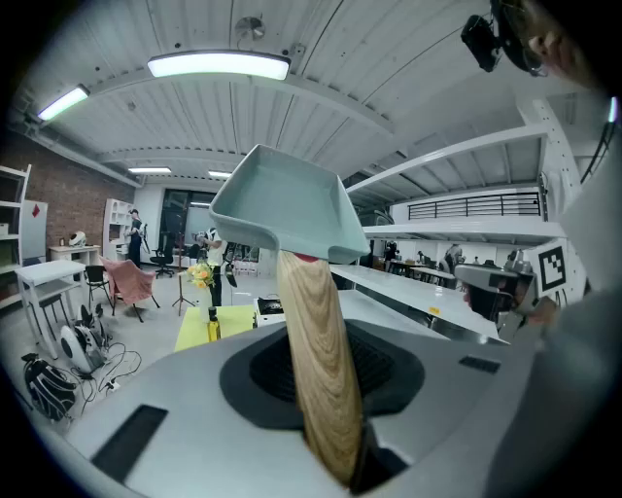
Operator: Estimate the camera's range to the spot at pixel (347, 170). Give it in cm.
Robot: 288
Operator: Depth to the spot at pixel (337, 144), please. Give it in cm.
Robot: 207
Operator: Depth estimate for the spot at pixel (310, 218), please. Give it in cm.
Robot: 19
